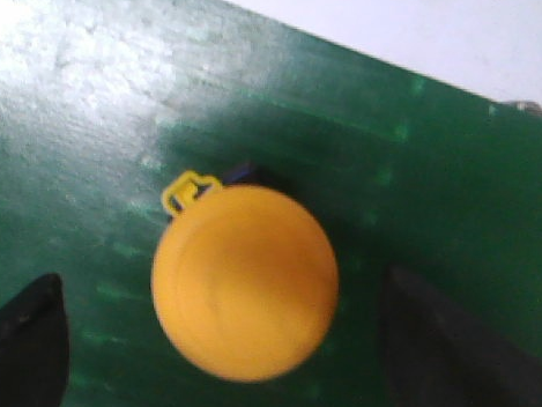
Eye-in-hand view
Jaw opening for the yellow button? Use a full sentence.
The physical width of the yellow button comes out to 4.1 centimetres.
